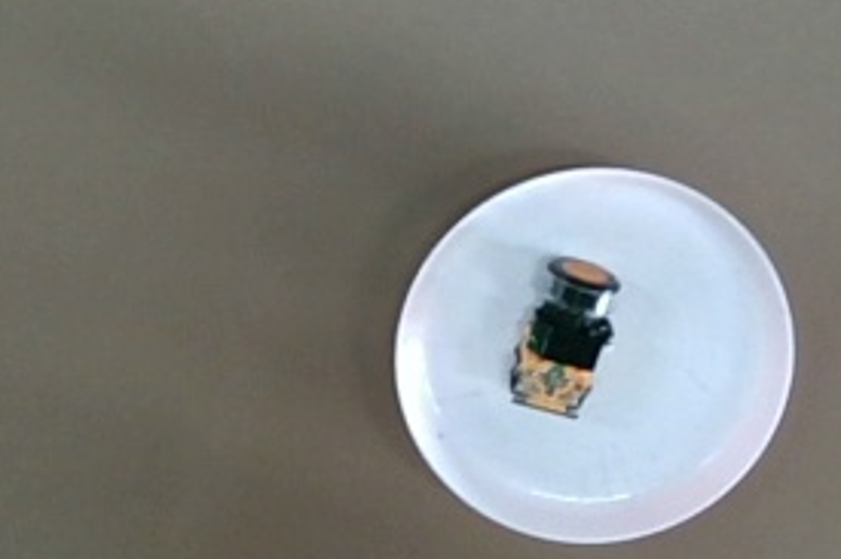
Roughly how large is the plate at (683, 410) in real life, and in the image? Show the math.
Real size ≈ 18.7 cm
Edge pixels: (396, 355), (793, 355)
Size in the image = 793 - 396 = 397 px
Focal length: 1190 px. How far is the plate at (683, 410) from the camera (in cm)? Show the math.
Distance from the camera = focal length · real size / size in the image = 1190 · 18.7 / 397 = 56.1 cm
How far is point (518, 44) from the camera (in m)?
0.534
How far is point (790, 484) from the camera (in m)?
0.591
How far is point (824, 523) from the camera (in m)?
0.596
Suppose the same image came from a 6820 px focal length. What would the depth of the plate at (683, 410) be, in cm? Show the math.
Distance from the camera = focal length · real size / size in the image = 6820 · 18.7 / 397 = 321.2 cm
